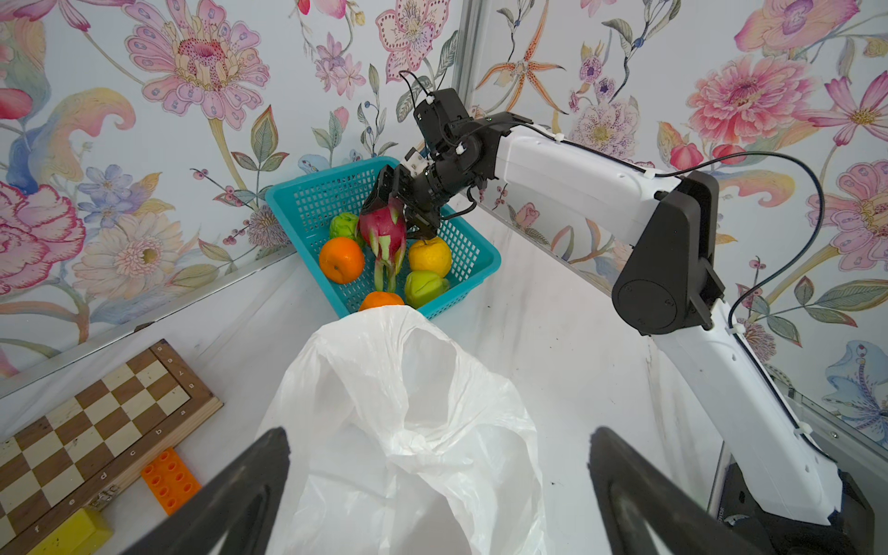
### How far should you strafe to line up with the bag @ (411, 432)?
2.3 centimetres left

### What's the remaining forward stroke to the bag?
roughly 12.9 centimetres

### to reach the yellow block @ (84, 533) do the jaws go right? Answer yes or no.
no

### What's the horizontal offset of the orange block @ (174, 486) from the tool tip in this view?
28.8 centimetres left

### How far must I push the gripper forward so the fingertips line up with the yellow block @ (84, 533)?
roughly 10.3 centimetres

### Would the orange block @ (174, 486) remain out ahead of the end effector after it moves 30 centimetres forward? Answer yes or no.
no

